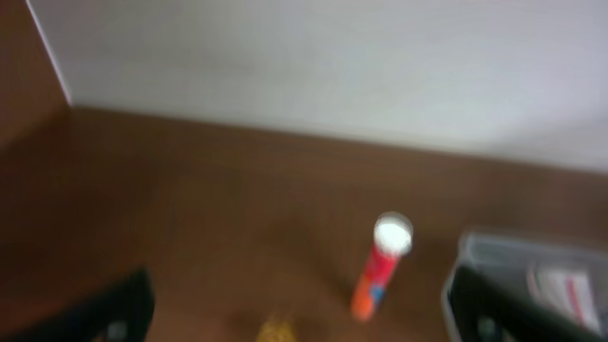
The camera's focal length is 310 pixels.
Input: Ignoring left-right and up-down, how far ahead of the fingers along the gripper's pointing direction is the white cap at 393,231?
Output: 157 millimetres
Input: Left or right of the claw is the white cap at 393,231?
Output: Right
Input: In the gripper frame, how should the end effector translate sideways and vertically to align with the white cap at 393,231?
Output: Right: 81 millimetres; down: 99 millimetres
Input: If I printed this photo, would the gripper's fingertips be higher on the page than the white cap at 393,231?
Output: No
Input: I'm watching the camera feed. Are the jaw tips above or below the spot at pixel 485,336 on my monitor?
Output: Above
